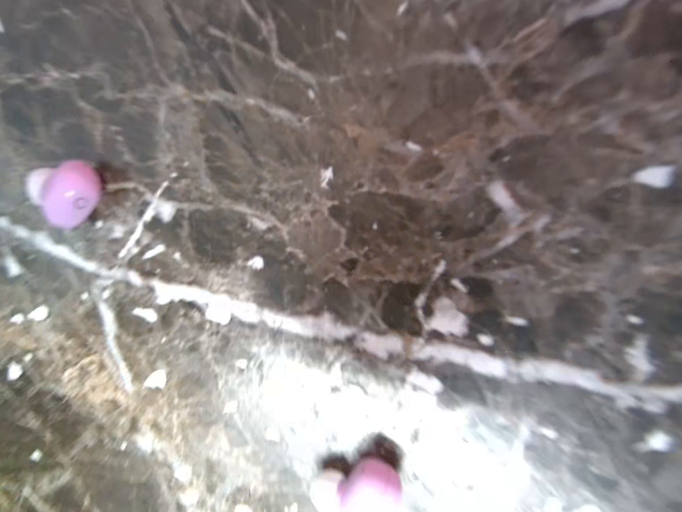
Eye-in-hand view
Please tell me the depth of the point at x=265, y=368 as seen from the camera. 13.9 centimetres.
Given 20 centimetres, is the point at x=677, y=458 nearer the camera than that? (yes/no) Yes.
What's the depth to the point at x=625, y=335? 12.4 centimetres.
In the actual world, the point at x=265, y=368 is how far from the point at x=174, y=18? 10.1 centimetres.
What's the range from the camera to the point at x=174, y=18? 12.7 centimetres.
Tell me the distance from the viewpoint to the point at x=260, y=368. 13.9 centimetres.
Can you tell if the point at x=249, y=77 is more than 19 centimetres away from the camera? (yes/no) No.
